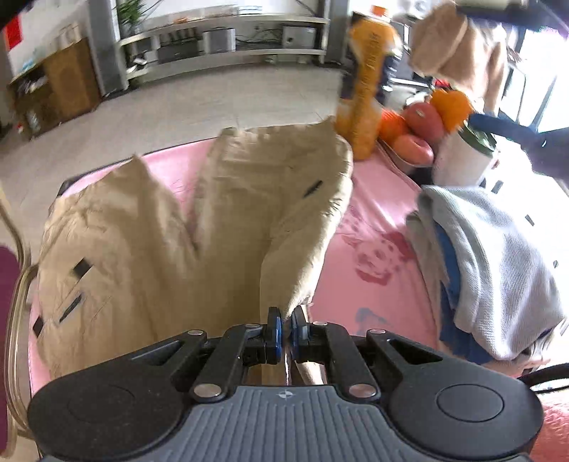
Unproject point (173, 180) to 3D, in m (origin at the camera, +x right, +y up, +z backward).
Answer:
(-0.183, 0.110, -0.382)

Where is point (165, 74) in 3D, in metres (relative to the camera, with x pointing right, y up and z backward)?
(-0.986, 1.405, -1.608)

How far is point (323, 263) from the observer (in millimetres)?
311

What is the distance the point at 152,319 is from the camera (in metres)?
0.257

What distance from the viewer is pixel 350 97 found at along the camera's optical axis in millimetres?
347

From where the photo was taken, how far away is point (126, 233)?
1.051ft

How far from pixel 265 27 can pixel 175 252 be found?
2.171 metres

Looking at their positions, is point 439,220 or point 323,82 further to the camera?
point 323,82

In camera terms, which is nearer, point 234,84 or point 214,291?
point 214,291

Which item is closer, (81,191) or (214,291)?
(214,291)

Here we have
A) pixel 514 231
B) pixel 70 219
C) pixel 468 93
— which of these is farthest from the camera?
pixel 468 93

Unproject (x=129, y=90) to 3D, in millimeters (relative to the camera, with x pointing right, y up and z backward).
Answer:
(-1256, 1264, -1530)

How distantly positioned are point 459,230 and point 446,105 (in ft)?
0.947

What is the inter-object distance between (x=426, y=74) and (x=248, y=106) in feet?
3.339

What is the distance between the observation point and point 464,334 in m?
0.211

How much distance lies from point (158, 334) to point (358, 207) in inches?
11.98

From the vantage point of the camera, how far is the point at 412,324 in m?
0.272

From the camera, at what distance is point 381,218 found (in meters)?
0.355

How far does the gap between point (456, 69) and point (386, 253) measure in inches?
54.62

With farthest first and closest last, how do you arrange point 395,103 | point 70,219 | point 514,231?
1. point 395,103
2. point 70,219
3. point 514,231

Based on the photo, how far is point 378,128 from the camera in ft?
1.297

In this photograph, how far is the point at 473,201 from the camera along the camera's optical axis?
0.896ft

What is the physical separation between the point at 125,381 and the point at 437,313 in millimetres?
311
